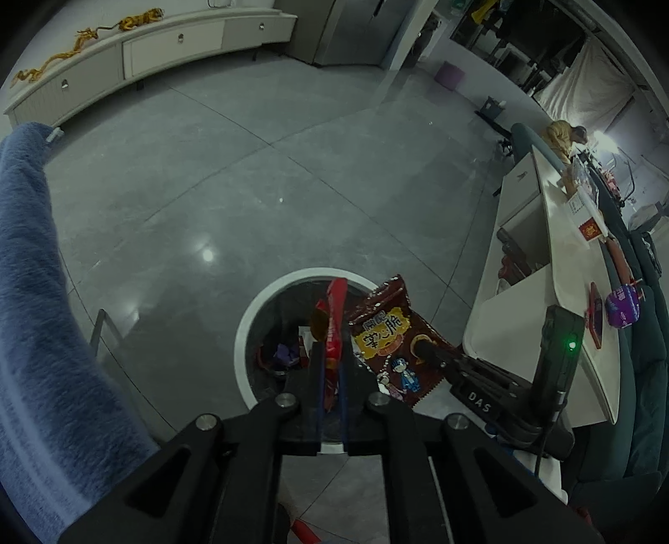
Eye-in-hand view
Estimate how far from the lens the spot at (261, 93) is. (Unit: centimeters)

100.7cm

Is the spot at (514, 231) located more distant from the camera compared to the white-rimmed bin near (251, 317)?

Yes

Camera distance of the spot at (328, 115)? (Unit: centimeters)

105.6cm

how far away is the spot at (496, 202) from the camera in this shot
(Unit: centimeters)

124.3cm

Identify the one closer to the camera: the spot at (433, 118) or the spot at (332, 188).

The spot at (332, 188)

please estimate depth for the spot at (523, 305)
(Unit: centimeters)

43.5cm

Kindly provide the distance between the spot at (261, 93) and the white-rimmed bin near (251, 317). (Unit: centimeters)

124.8cm

